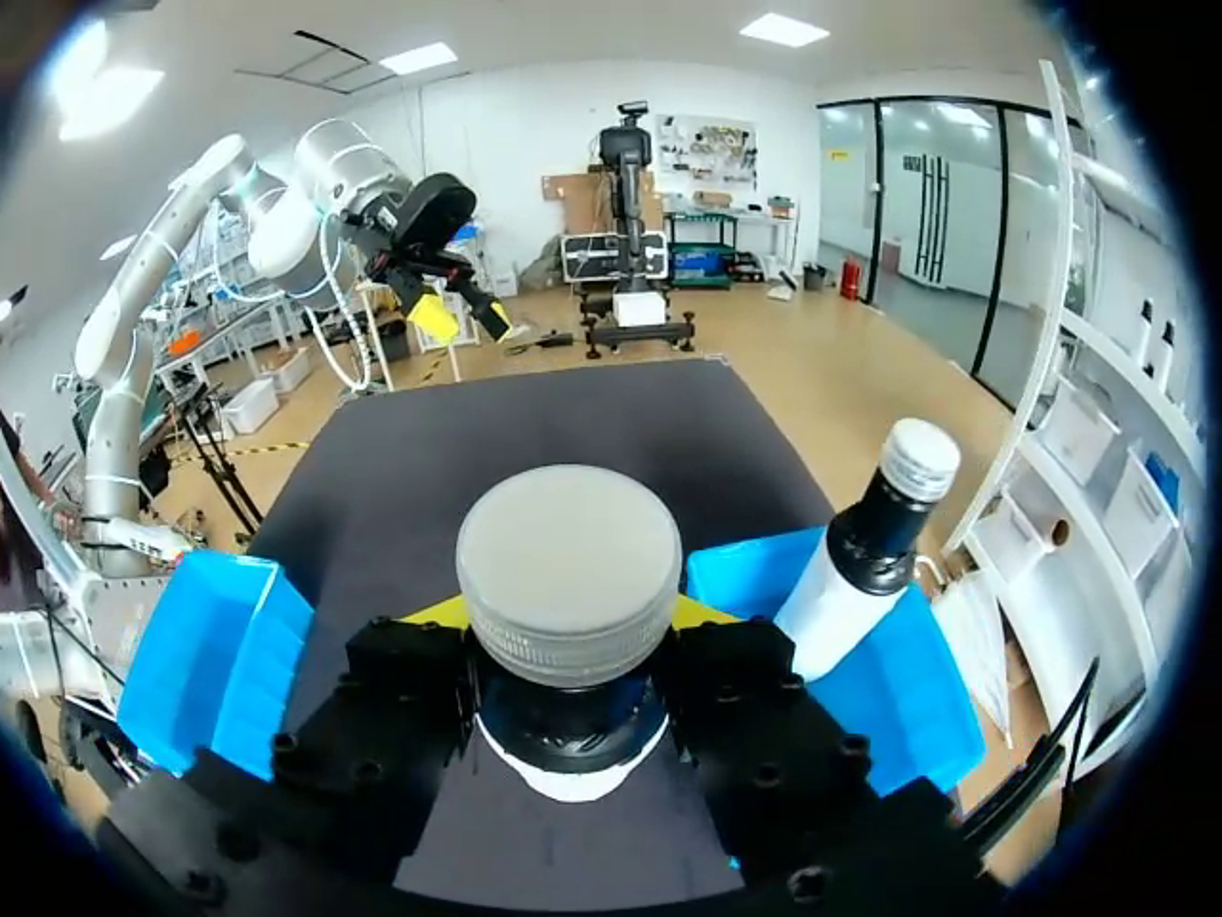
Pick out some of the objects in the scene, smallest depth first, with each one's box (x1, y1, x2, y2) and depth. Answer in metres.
- white plastic bin: [221, 378, 279, 434]; 2.057 m
- white plastic bin: [260, 348, 311, 395]; 2.518 m
- red fire extinguisher: [840, 258, 861, 300]; 3.179 m
- cardboard box: [542, 172, 663, 235]; 3.332 m

